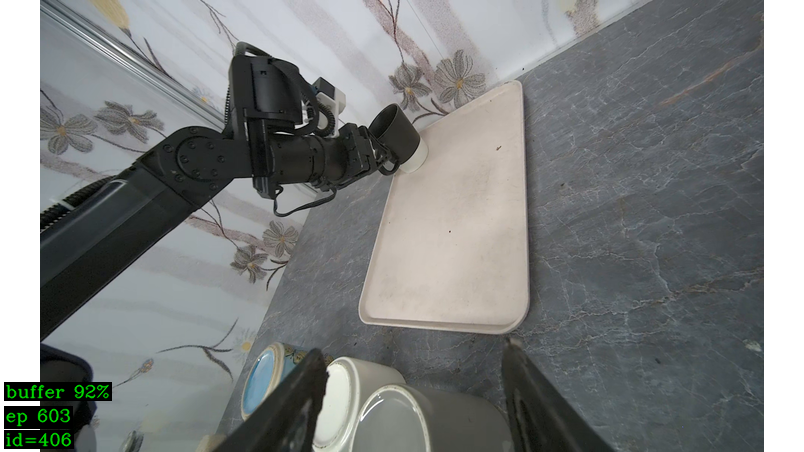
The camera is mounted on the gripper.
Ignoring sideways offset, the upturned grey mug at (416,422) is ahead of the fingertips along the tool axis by 2.8cm.
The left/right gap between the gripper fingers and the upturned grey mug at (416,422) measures 0.4cm to the right.
